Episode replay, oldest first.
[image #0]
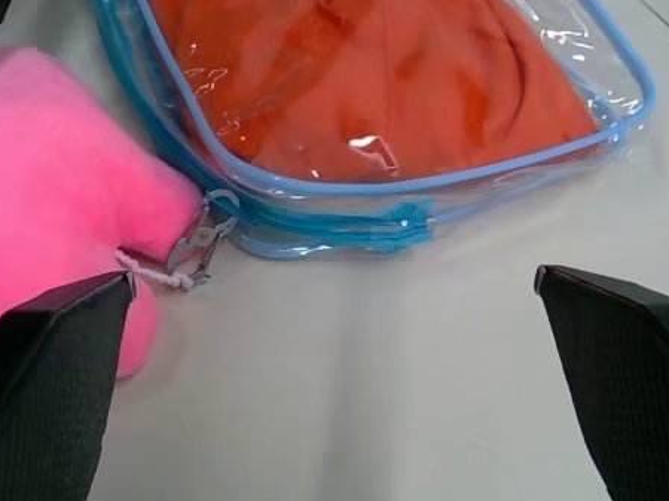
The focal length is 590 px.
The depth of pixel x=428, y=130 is 8.6 inches.
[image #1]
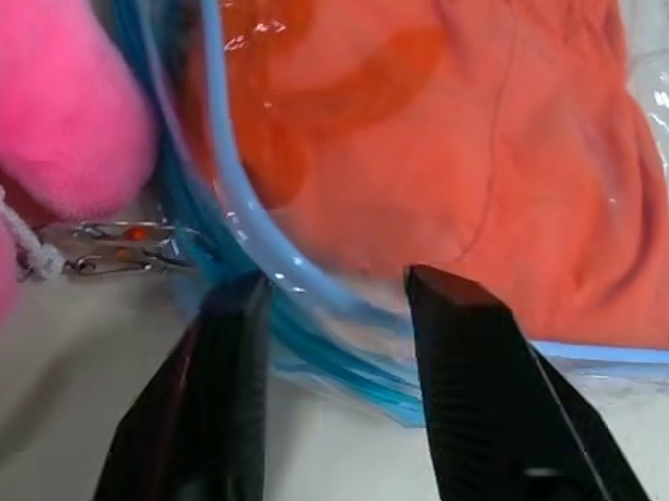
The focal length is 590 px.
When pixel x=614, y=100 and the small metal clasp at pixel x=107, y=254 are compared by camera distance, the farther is pixel x=614, y=100.
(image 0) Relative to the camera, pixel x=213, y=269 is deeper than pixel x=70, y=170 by 1.7 inches.
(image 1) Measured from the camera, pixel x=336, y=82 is 4.9 inches away.
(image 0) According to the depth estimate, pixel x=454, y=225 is 8.6 inches from the camera.
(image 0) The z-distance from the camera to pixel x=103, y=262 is 6.4 inches.
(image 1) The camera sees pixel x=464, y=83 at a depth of 5.6 inches.
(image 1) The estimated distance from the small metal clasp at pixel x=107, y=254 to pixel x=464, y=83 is 3.6 inches.
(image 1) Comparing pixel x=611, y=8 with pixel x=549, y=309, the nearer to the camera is pixel x=549, y=309.
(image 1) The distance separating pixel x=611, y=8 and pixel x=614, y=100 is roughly 1.5 inches.
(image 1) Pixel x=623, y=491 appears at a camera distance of 2.4 inches.
